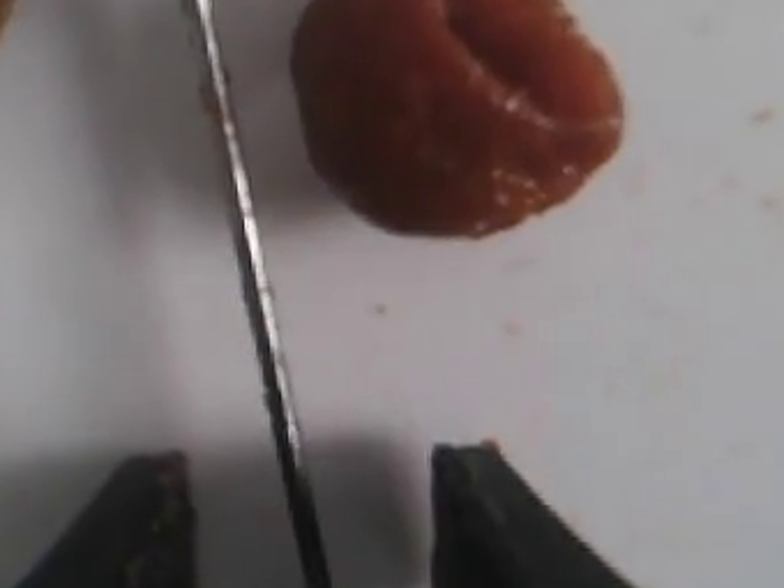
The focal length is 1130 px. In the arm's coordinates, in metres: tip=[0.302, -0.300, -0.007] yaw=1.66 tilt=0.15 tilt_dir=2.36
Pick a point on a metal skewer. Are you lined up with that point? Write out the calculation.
Metal skewer: at (323, 573)
Going straight down, the gripper lands at: (301, 513)
Offset right in the image ≈ 0.002 m
Offset up in the image ≈ -0.006 m
Image right, in the arm's axes = (cos(yaw), sin(yaw)) = (cos(1.66), sin(1.66)) = (-0.089, 0.996)
Image up, in the arm's axes = (-sin(yaw), cos(yaw)) = (-0.996, -0.089)
Move = offset right × image right + offset up × image up = 0.002 × (-0.089, 0.996) + (-0.006) × (-0.996, -0.089) = (0.006, 0.003) m
New position = tip + move = (0.302, -0.300) + (0.006, 0.003) = (0.308, -0.297) m
Length of the move = √(0.006² + 0.003²) = 0.007 m
Lined up (within 0.02 m)? 0.007 < 0.02, so yes
